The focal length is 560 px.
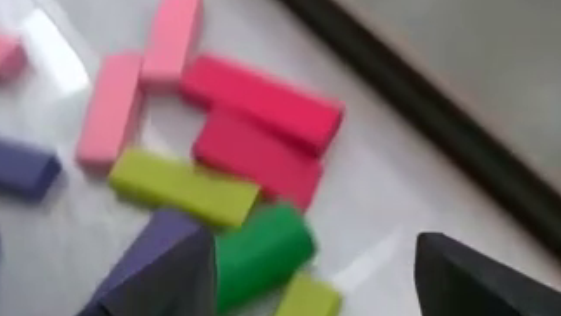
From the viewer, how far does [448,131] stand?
29.9 cm

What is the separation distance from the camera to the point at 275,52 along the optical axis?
0.35 m

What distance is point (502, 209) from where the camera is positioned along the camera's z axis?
284mm

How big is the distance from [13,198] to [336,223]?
0.18 m

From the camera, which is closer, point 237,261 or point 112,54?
point 237,261

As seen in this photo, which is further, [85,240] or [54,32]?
[54,32]

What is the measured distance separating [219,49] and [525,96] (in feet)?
3.90

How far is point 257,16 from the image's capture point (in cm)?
36.9

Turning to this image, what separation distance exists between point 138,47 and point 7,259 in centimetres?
15.2

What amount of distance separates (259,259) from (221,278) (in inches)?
0.74

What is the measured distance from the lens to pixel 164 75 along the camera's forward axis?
32.4 cm

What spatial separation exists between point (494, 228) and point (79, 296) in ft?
0.68

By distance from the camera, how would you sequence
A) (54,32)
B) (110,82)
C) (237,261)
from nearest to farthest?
(237,261), (110,82), (54,32)

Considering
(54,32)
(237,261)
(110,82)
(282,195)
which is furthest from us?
(54,32)

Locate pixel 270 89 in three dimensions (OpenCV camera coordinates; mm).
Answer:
(-6, -38, 311)

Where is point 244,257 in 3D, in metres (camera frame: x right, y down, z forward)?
(-0.016, 0.044, 0.250)

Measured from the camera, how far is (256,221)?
0.26 meters

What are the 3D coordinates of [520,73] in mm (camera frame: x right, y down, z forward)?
(588, -207, 1401)

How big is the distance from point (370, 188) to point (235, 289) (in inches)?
3.68

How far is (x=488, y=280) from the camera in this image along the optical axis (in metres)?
0.08

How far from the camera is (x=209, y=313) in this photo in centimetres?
9.0

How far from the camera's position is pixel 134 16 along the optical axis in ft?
1.24

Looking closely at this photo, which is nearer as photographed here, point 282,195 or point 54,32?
point 282,195
